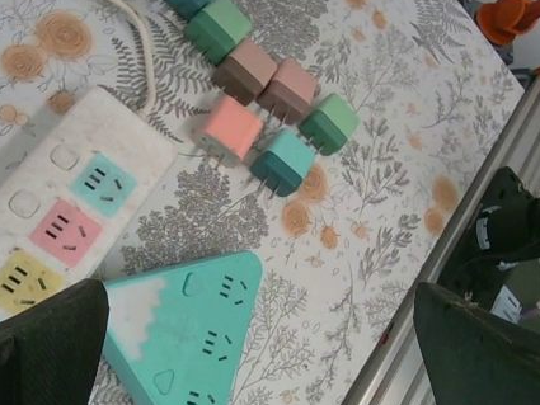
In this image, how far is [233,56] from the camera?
426 mm

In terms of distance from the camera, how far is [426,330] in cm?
13.5

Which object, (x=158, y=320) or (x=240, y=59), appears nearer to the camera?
(x=158, y=320)

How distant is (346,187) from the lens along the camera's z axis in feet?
1.597

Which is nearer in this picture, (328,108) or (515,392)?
(515,392)

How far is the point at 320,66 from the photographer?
0.514 m

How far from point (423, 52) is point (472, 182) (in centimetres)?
16.4

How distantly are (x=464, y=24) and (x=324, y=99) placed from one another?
1.018 feet

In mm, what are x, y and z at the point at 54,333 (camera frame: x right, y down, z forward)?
(-49, 29, 109)

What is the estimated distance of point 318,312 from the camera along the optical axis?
1.417ft

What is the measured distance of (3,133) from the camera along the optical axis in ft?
1.124

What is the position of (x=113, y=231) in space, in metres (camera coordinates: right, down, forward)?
(-0.106, 0.020, 0.332)

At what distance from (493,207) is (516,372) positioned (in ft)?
1.717

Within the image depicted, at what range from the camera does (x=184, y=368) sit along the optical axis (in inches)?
12.76

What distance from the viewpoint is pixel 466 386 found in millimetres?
108

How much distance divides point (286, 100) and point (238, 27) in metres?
0.076

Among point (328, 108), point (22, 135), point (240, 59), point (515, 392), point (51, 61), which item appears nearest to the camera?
point (515, 392)
